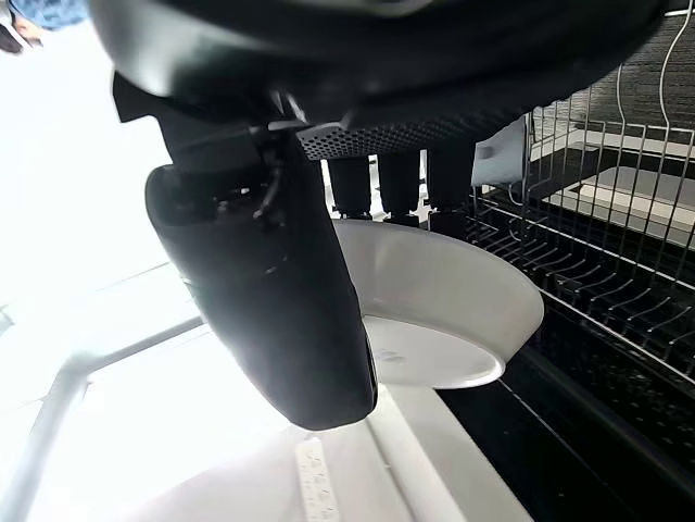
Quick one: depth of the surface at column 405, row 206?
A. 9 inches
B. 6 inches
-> B.
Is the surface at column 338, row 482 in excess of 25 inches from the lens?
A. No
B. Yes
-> B.
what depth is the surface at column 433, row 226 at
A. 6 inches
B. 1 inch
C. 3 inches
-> A.
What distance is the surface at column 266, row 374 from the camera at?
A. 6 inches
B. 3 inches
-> B.
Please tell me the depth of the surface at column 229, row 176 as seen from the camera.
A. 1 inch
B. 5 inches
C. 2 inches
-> C.
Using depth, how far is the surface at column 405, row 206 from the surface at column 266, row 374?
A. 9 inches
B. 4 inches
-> B.
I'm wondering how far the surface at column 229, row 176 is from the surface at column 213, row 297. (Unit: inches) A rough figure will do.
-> 1 inch
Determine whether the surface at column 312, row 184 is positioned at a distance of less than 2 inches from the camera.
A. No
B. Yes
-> A.
